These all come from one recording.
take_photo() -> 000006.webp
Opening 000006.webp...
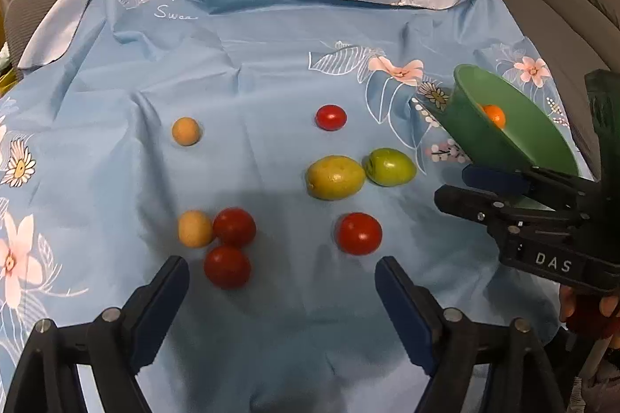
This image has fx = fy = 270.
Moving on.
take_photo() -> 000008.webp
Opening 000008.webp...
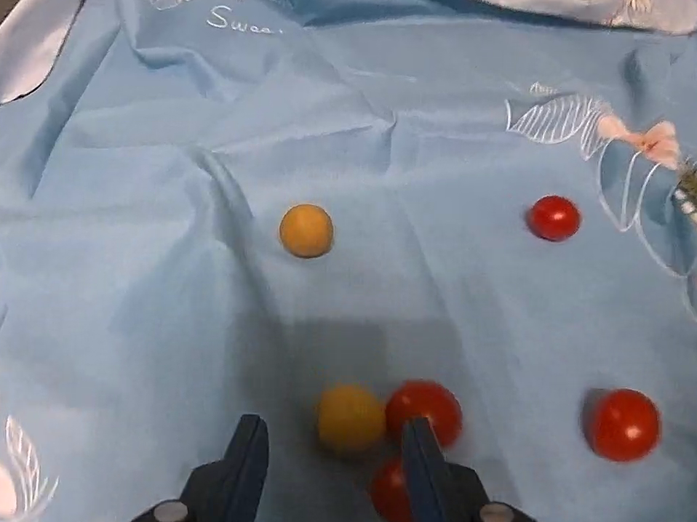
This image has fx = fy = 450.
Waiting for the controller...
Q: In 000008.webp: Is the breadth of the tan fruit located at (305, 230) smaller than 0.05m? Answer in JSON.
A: {"result": true}
